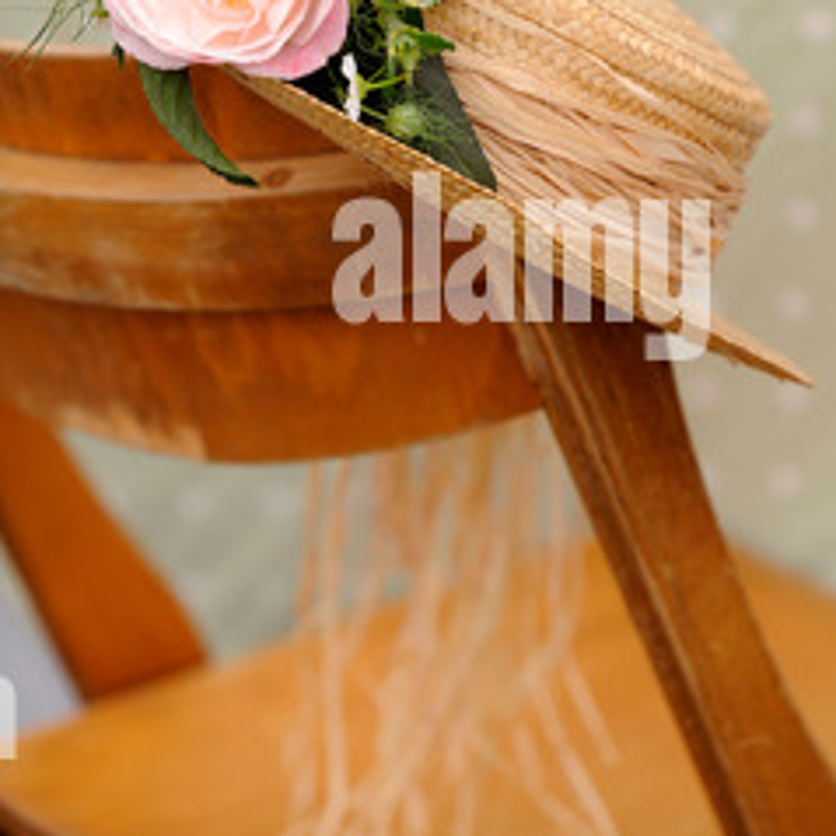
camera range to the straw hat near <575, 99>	1.46 meters
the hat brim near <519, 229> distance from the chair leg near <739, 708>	0.28 meters
